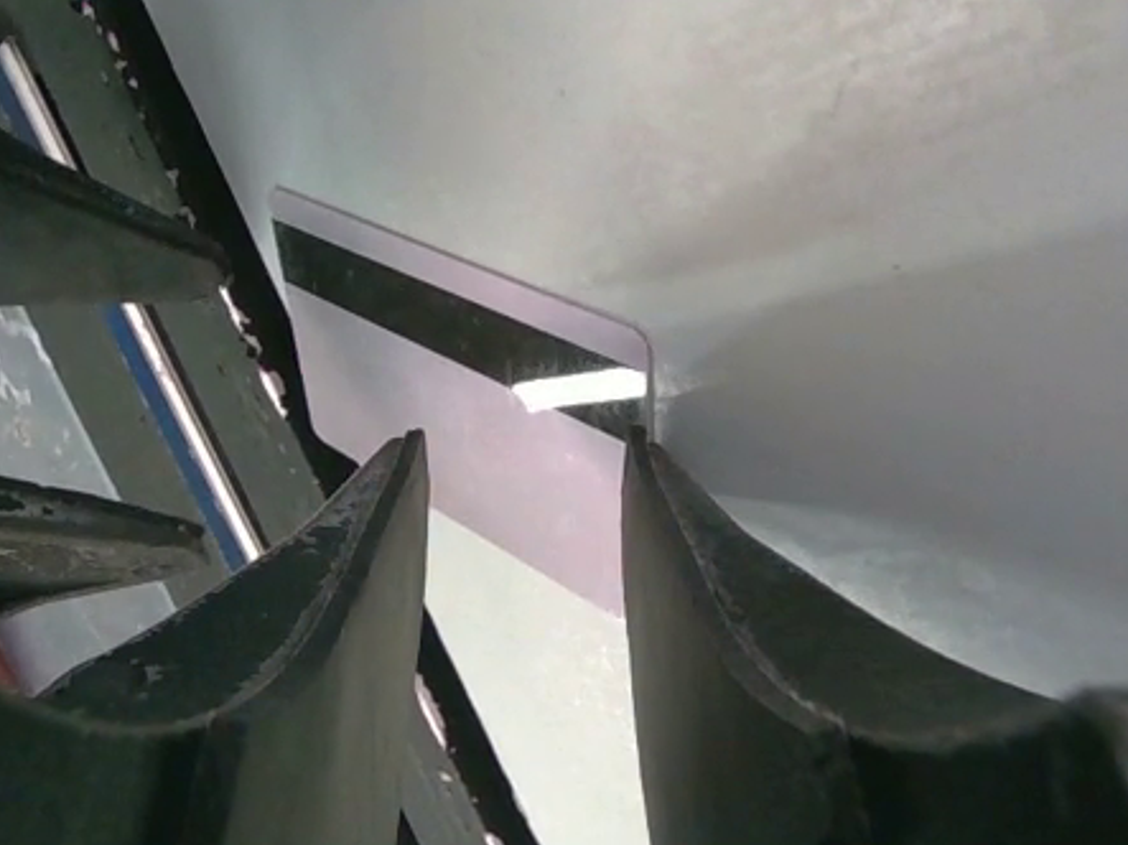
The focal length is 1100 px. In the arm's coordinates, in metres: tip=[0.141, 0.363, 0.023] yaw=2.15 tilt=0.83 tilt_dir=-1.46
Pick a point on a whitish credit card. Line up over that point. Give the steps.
Whitish credit card: pixel (451, 321)
Going straight down, the gripper lands at: (586, 417)
Offset right in the picture ≈ -0.028 m
Offset up in the picture ≈ 0.005 m
Picture right, in the arm's axes = (cos(yaw), sin(yaw)) = (cos(2.15), sin(2.15)) = (-0.547, 0.837)
Picture up, in the arm's axes = (-sin(yaw), cos(yaw)) = (-0.837, -0.547)
Move = offset right × picture right + offset up × picture up = -0.028 × (-0.547, 0.837) + 0.005 × (-0.837, -0.547) = (0.011, -0.026) m
Goal = tip + move = (0.141, 0.363) + (0.011, -0.026) = (0.152, 0.337) m
Distance to move = √(0.011² + (-0.026)²) = 0.028 m
Lined up before moving (within 0.02 m)? 0.028 ≥ 0.02, so no
